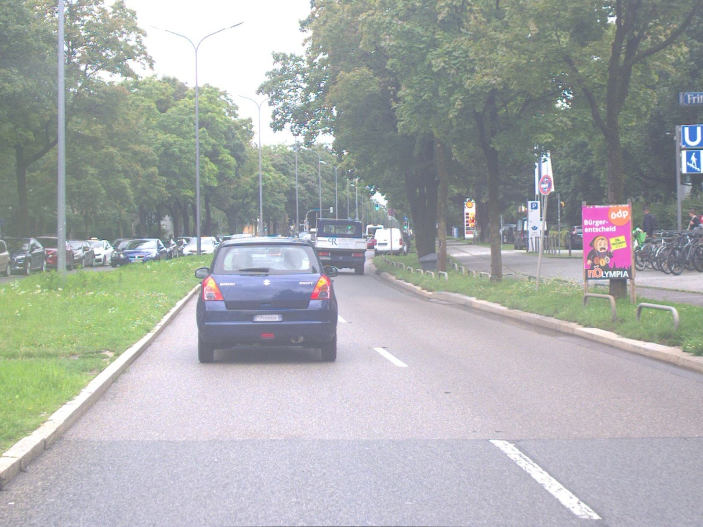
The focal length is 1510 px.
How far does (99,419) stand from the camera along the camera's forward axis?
497 inches

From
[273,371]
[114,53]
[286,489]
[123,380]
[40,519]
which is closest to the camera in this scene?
[40,519]

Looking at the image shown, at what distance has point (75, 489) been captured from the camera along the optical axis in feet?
29.8

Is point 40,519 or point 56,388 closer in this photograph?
point 40,519

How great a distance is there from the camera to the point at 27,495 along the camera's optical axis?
8.75 metres

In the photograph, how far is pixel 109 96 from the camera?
7423cm

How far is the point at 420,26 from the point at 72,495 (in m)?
26.1

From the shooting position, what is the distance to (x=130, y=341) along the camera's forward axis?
1996cm

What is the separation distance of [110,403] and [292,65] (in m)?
48.7

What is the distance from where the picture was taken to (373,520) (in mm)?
8062

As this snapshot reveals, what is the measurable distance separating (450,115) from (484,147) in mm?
1236

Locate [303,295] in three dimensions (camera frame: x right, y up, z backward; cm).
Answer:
(-55, -36, -1705)

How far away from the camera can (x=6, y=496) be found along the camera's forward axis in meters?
8.63

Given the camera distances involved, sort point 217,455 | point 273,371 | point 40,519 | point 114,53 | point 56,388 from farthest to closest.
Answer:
point 114,53, point 273,371, point 56,388, point 217,455, point 40,519

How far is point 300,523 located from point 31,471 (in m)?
2.14

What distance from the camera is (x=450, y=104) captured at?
3408 centimetres

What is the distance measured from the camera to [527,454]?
35.1 ft

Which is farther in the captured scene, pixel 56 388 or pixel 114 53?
pixel 114 53

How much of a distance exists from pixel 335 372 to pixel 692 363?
13.5 feet

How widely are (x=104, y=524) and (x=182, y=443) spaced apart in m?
3.27

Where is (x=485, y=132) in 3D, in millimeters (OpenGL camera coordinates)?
(3151, 3069, -35512)

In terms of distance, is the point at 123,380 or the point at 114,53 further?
the point at 114,53

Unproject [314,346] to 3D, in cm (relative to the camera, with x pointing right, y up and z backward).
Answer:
(-42, -94, -1717)
